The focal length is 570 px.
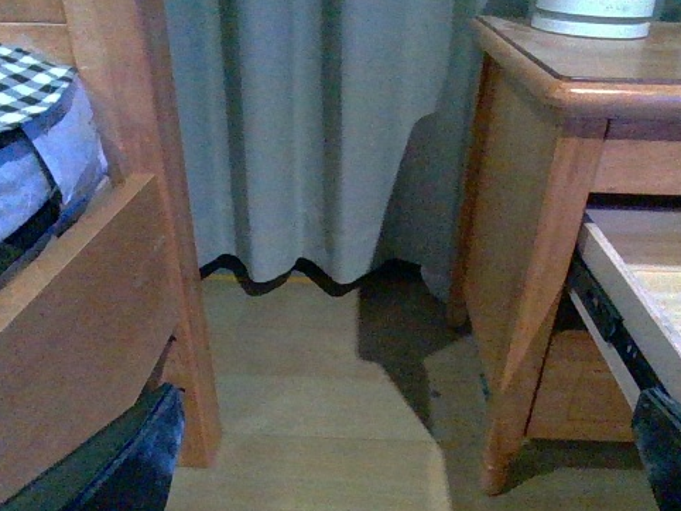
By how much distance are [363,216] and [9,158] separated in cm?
66.6

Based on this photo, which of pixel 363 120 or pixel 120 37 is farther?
pixel 363 120

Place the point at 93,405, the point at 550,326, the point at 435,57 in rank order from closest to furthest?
the point at 93,405 → the point at 550,326 → the point at 435,57

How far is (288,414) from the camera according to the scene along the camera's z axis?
0.79 metres

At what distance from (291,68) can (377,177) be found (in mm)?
218

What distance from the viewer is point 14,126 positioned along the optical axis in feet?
1.18

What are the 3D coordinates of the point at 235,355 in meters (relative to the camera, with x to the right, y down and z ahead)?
(-0.171, 0.162, 0.914)

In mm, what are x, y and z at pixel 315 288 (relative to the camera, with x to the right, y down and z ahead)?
(-48, 66, 1113)

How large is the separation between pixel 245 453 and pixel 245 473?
3.2 centimetres

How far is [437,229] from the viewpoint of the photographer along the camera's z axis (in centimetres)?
96.8

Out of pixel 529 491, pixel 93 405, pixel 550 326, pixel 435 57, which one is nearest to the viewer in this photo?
pixel 93 405

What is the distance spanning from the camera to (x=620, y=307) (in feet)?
1.29

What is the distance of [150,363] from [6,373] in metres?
0.20

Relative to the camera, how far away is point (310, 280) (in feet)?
3.75

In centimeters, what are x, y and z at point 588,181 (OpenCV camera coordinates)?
(20.3, -6.1, 46.0)

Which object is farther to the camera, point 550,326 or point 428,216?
point 428,216

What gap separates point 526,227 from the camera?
0.52 m

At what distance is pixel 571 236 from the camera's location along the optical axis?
0.48m

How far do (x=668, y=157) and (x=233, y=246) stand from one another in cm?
75.9

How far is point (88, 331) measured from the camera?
384 millimetres

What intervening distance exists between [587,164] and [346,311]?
638mm

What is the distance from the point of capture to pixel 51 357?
337mm

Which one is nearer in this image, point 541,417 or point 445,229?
point 541,417
